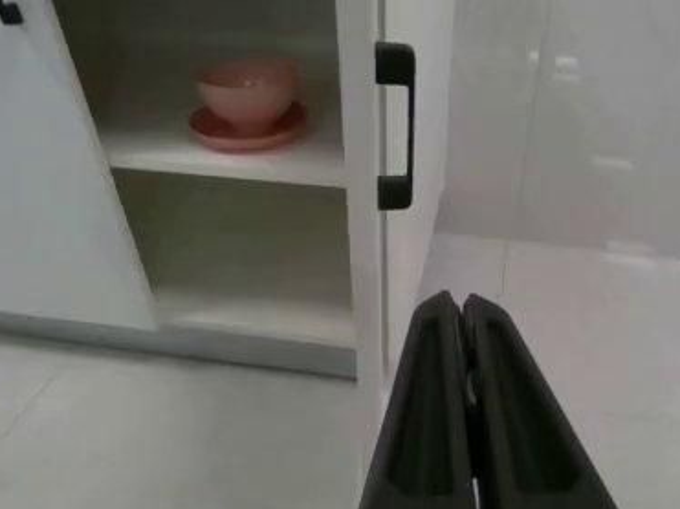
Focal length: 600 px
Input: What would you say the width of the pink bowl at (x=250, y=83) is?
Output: 12 centimetres
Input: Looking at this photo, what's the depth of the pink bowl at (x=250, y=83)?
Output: 83 centimetres
